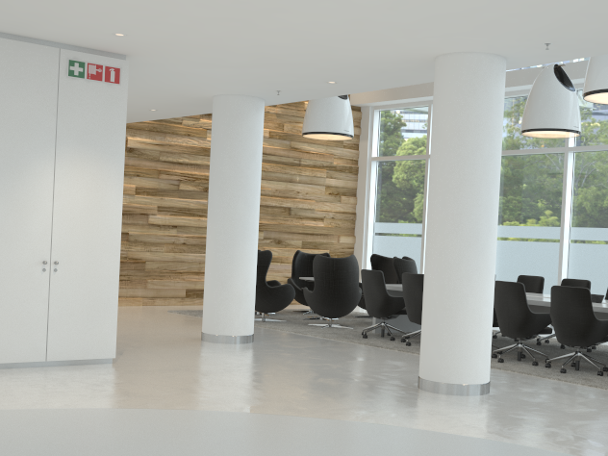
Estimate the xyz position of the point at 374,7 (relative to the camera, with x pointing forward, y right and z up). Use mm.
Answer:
(6427, 530, 1649)

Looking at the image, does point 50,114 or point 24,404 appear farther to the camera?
point 50,114

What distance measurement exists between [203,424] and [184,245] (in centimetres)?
1467

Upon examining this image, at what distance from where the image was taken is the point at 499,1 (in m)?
6.10

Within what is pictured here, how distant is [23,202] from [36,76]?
3.90 ft

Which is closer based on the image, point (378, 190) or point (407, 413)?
point (407, 413)

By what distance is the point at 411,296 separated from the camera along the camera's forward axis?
37.0ft

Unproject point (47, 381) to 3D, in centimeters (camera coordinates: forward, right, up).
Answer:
(742, -223, -133)

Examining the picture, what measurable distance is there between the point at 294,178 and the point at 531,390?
10.1 metres

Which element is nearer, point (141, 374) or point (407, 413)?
point (407, 413)

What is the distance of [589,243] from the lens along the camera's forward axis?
1467 centimetres

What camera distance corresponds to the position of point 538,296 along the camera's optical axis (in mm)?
11335

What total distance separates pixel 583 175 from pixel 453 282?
811 cm

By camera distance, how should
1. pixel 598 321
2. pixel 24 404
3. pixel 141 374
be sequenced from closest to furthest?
pixel 24 404
pixel 141 374
pixel 598 321

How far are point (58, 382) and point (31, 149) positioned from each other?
223 cm

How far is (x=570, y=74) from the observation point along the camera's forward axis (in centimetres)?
1452

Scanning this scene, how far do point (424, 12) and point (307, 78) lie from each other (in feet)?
9.90

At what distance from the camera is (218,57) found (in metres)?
8.51

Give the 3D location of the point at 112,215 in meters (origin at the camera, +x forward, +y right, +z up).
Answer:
(8.57, -1.91, 0.13)

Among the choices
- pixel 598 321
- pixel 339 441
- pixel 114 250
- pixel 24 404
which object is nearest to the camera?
pixel 339 441

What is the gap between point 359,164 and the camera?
60.9 ft

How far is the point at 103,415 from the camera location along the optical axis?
1577 mm

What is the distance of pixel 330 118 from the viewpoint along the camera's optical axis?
13998mm
